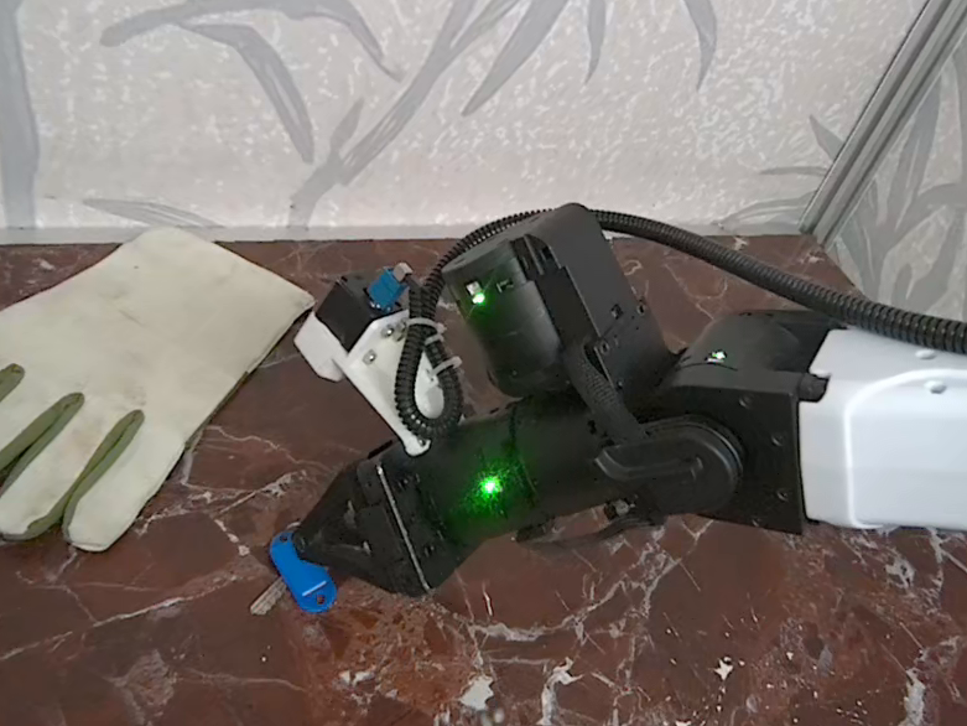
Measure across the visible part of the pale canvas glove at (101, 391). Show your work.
Physical size ≈ 13.9 cm
Edge pixels: (8, 307), (178, 460)
Size in pixels = sqrt((178 - 8)^2 + (460 - 307)^2) = 229 px
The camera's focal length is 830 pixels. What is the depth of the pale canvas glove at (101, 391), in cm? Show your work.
Depth = focal length * physical size / size in pixels = 830 * 13.9 / 229 = 50.4 cm
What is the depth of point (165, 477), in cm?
48.1
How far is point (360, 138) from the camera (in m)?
0.69
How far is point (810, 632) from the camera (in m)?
0.55
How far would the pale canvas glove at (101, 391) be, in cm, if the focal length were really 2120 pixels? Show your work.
Depth = focal length * physical size / size in pixels = 2120 * 13.9 / 229 = 128.7 cm
